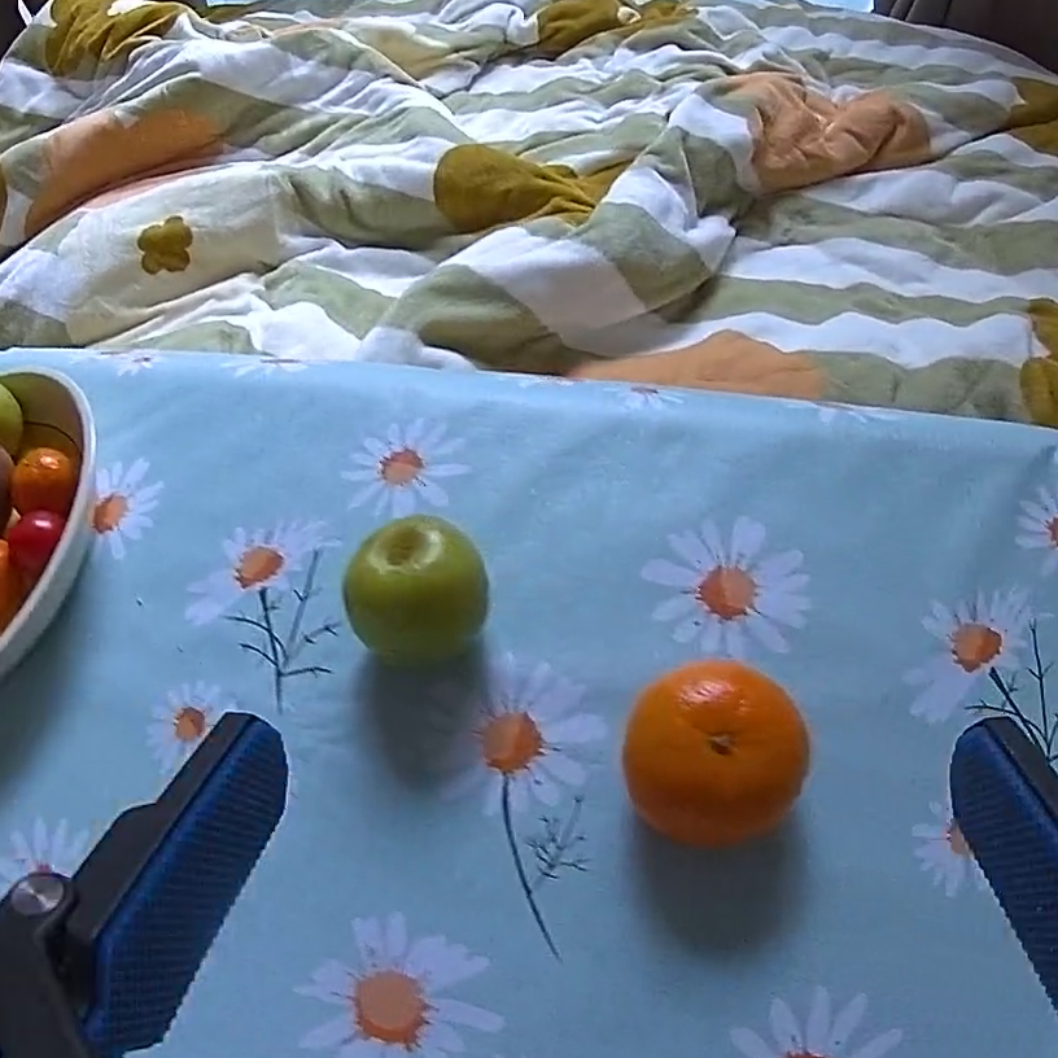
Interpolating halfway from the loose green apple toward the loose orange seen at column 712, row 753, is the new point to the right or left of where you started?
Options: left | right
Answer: right
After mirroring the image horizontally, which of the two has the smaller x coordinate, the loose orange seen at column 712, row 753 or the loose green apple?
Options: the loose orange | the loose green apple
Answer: the loose orange
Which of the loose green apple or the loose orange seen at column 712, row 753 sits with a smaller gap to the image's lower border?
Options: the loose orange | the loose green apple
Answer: the loose orange
